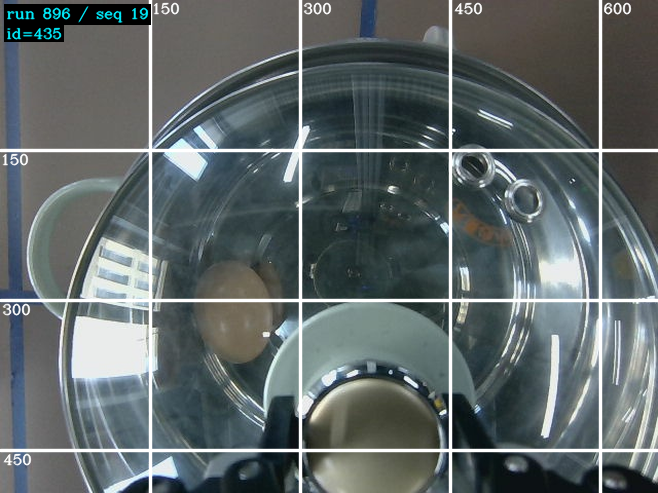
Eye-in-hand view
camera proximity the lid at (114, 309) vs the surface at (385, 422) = surface at (385, 422)
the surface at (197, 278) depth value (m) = 0.261
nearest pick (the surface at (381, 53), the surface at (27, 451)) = surface at (381, 53)
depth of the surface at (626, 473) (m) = 0.101
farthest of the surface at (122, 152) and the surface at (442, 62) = surface at (122, 152)
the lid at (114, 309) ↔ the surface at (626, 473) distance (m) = 0.198
